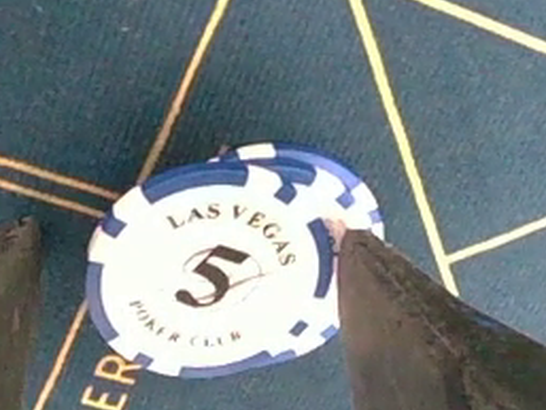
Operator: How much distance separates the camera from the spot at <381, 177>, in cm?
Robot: 15.5
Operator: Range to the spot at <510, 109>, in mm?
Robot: 152
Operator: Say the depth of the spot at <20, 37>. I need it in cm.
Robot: 13.1
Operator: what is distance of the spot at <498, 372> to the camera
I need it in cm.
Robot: 8.8
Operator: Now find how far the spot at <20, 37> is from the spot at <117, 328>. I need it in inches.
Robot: 2.0
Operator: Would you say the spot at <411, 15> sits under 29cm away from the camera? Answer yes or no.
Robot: yes
